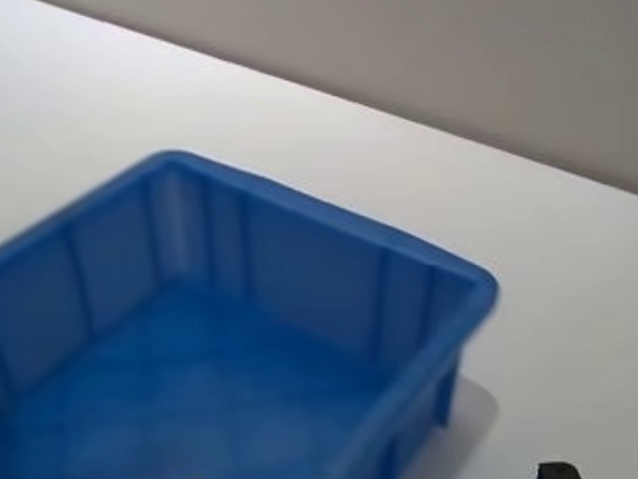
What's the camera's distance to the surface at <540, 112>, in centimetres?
~51.0 centimetres

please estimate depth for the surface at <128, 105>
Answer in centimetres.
~56.4 centimetres

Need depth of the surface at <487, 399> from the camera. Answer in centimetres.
~34.4 centimetres

